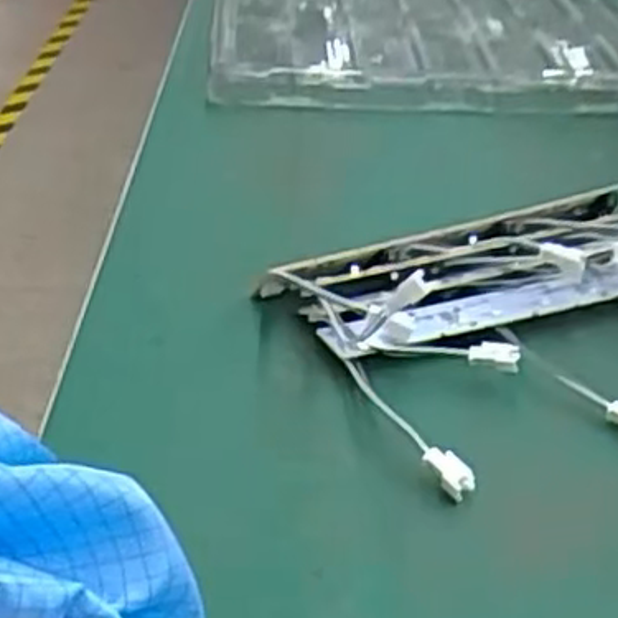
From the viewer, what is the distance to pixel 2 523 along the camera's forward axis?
22.7 cm

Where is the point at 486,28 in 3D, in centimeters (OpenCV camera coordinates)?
(13.1, -20.5, 78.9)

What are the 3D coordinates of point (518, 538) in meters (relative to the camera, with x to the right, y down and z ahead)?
(0.068, 0.075, 0.344)

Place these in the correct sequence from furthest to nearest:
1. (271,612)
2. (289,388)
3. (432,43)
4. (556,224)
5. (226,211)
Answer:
(432,43) → (226,211) → (556,224) → (289,388) → (271,612)

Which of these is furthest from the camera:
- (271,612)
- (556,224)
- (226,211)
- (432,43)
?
(432,43)

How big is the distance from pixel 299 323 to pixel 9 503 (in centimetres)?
23.0

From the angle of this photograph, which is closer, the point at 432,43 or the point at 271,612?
the point at 271,612

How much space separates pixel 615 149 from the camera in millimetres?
636

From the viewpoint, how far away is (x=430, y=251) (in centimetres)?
48.0

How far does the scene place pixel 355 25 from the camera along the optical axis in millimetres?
789

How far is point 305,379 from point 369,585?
0.367 ft

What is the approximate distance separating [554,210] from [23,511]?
346 mm

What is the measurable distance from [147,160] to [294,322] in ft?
0.821

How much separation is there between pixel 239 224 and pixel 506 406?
26.7 centimetres

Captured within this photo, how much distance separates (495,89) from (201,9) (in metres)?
0.255

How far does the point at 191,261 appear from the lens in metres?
0.632

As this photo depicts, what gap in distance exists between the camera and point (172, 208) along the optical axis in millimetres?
648

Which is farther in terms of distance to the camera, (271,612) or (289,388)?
(289,388)

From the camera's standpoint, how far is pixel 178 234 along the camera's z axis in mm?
638

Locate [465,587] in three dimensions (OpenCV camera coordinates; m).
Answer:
(0.048, 0.085, 0.323)

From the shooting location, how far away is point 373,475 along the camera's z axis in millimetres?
363

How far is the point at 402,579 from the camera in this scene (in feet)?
1.065

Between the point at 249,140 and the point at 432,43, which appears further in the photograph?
the point at 432,43
